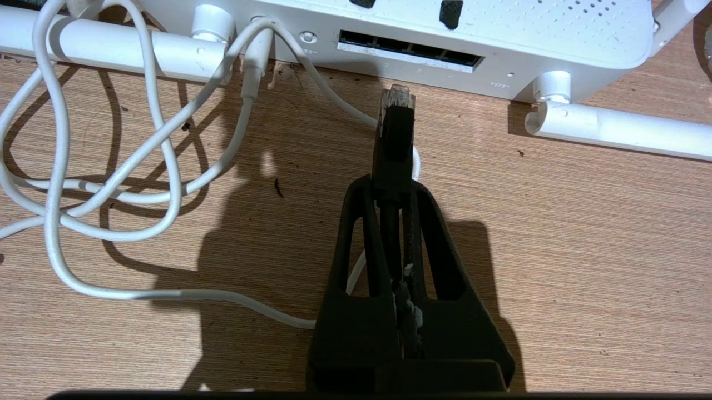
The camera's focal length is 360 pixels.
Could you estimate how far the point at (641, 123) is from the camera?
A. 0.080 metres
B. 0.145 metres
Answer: B
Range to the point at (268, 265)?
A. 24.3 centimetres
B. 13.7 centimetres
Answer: B
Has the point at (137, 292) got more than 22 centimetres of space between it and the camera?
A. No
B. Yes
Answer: A
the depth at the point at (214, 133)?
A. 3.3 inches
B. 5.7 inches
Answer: B
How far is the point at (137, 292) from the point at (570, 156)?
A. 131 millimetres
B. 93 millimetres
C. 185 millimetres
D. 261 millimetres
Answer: C
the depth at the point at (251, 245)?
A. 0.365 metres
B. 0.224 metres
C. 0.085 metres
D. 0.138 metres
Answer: D
